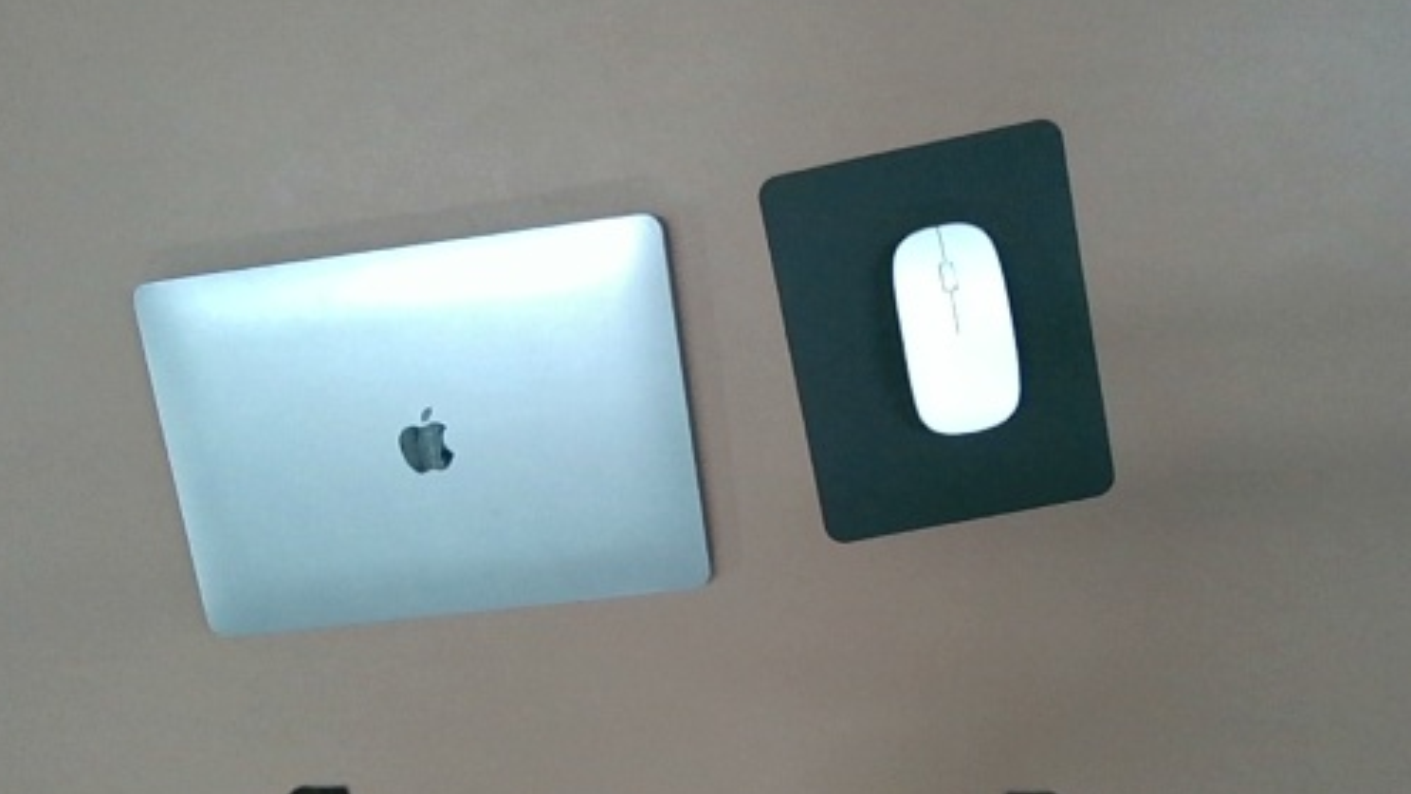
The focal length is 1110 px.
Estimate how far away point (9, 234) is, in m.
0.628
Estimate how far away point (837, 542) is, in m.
0.635
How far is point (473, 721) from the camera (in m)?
0.668
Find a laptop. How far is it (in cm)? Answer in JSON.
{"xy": [442, 428], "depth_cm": 62.6}
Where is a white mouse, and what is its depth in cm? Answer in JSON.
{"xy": [948, 271], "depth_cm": 57.7}
